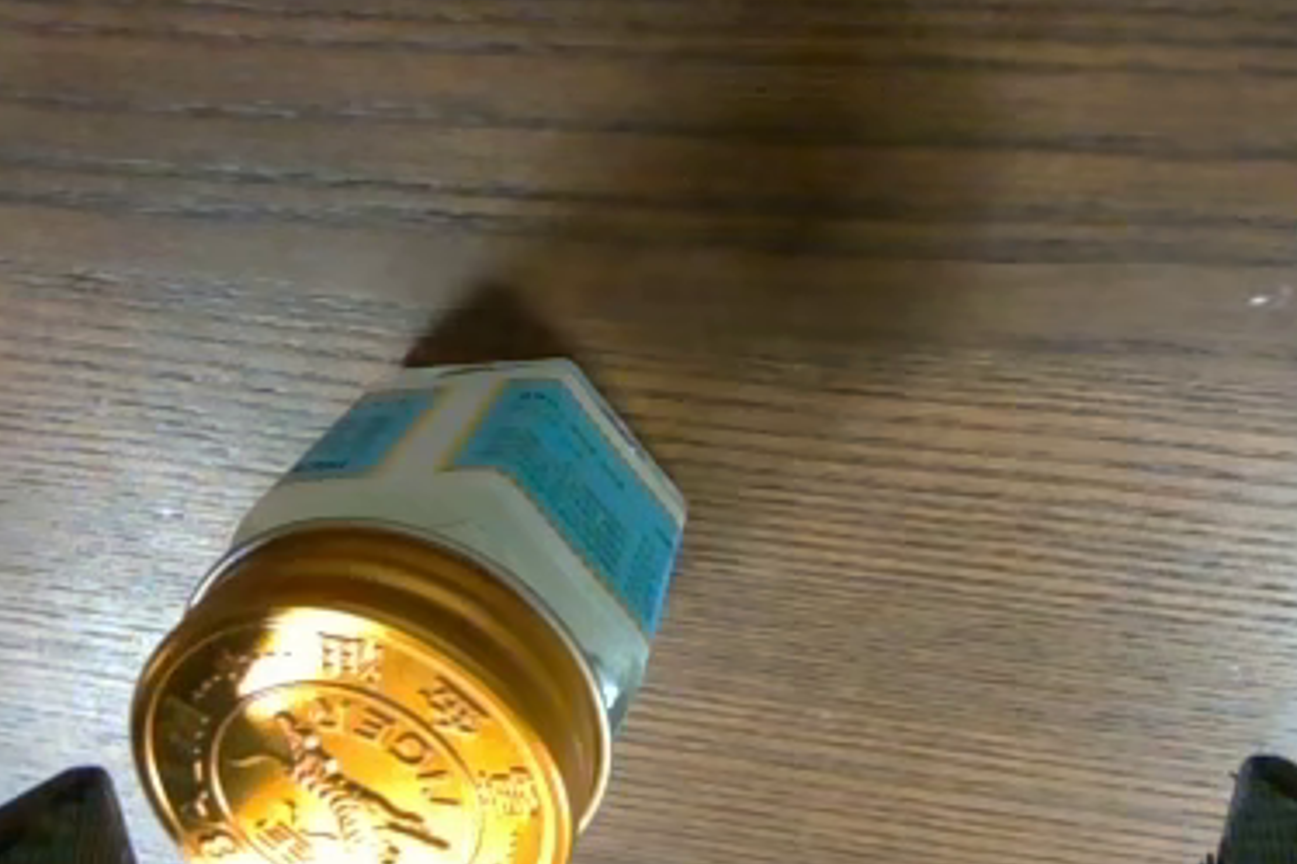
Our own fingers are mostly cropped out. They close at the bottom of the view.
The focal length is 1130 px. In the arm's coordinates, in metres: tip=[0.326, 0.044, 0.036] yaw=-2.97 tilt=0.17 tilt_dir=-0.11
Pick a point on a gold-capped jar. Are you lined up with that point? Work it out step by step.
Gold-capped jar: pixel (393, 671)
Going straight down, the gripper lands at: (744, 550)
Gap right in the picture ~ -0.022 m
Gap up in the picture ~ 0.016 m, after correcting for the viewing angle (in raw pixels, the point is below the landing spot)
Picture right, in the arm's axes = (cos(yaw), sin(yaw)) = (cos(-2.97), sin(-2.97)) = (-0.985, -0.171)
Picture up, in the arm's axes = (-sin(yaw), cos(yaw)) = (0.171, -0.985)
Move = gap right * picture right + gap up * picture up = -0.022 * (-0.985, -0.171) + 0.016 * (0.171, -0.985) = (0.024, -0.012) m
Goal = tip + move = (0.326, 0.044) + (0.024, -0.012) = (0.350, 0.032) m
Distance to move = sqrt(0.024**2 + (-0.012)**2) = 0.027 m
Lined up (within 0.02 m)? 0.027 >= 0.02, so no
